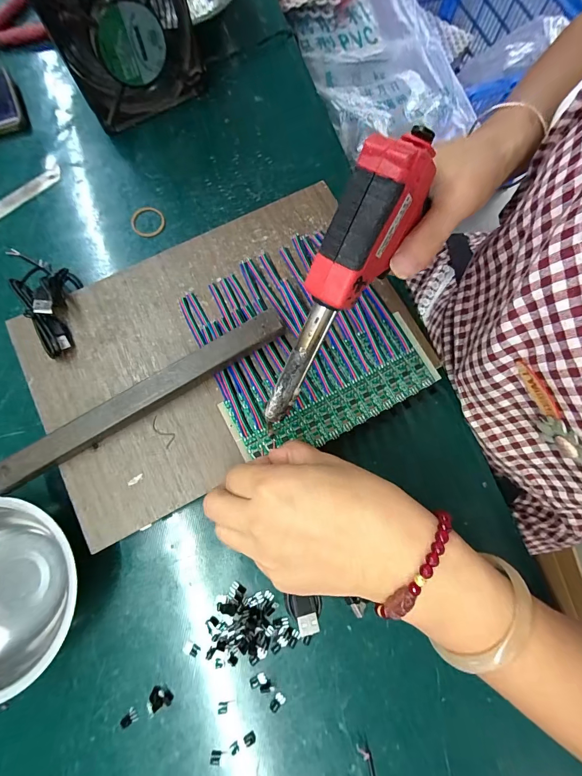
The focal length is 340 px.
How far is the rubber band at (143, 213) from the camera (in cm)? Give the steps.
Endpoints: (130, 222), (166, 222)
Physical span ~ 3.5 cm
Span in pixels = 166 - 130 = 36 px
Distance from the camera = focal length * physical span / span in pixels = 340 * 3.5 / 36 = 33.1 cm
